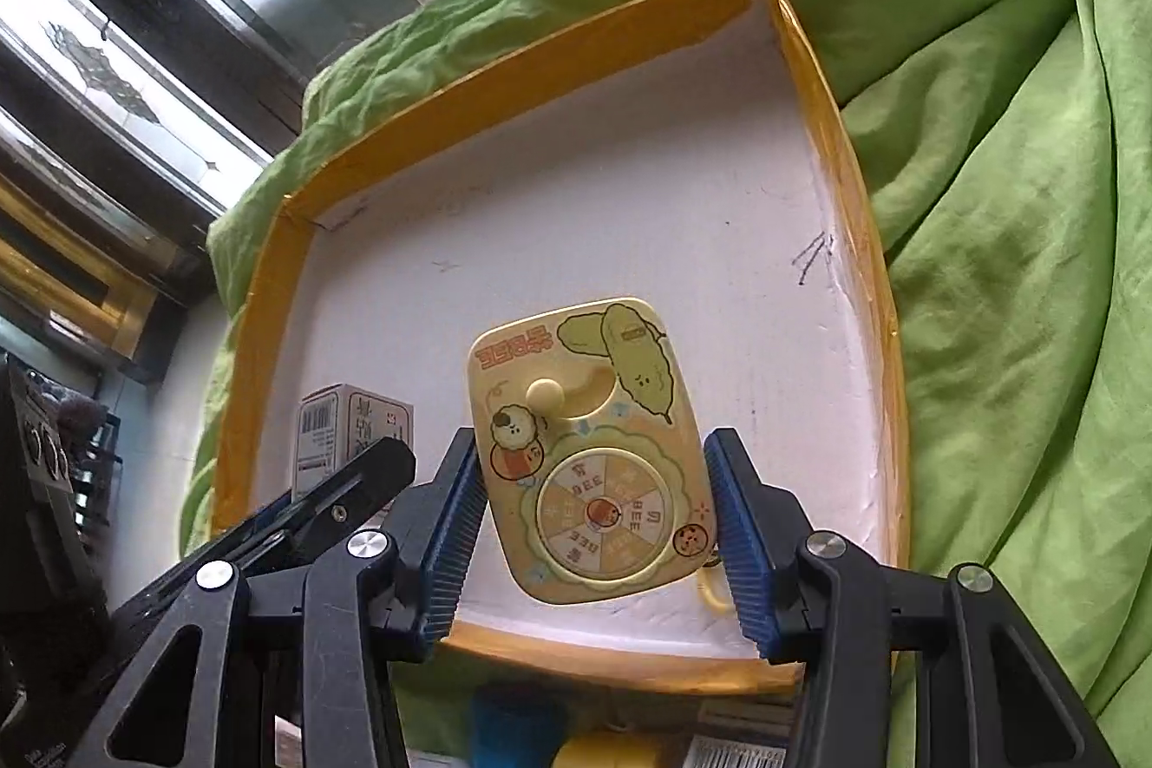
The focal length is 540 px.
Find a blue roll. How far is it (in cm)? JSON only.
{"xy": [516, 754], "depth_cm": 13.1}
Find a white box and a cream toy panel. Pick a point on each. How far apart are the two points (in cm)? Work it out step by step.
White box: at (346, 428), depth ≈ 17.1 cm
Cream toy panel: at (586, 418), depth ≈ 10.3 cm
Difference across the image ≈ 8.8 cm
Depth difference = 17.1 - 10.3 = 6.8 cm
Total distance = √(difference across the image² + depth difference²) = √(8.8² + 6.8²) = 11.1 cm
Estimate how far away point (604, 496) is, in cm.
10.0
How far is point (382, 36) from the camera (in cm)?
44.5
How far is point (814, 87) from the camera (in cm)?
14.3
